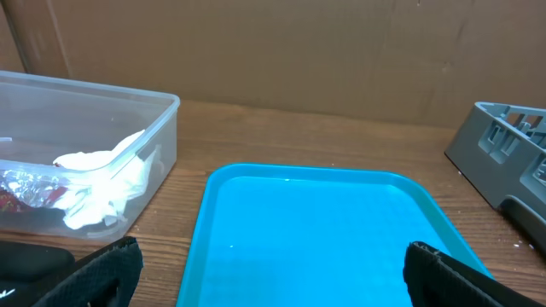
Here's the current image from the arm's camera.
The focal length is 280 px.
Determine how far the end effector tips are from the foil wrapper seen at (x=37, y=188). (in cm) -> 27 centimeters.
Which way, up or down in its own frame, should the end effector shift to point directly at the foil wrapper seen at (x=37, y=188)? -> Down.
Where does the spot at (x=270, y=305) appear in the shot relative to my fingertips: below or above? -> Below.
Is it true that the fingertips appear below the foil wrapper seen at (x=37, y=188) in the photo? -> Yes.
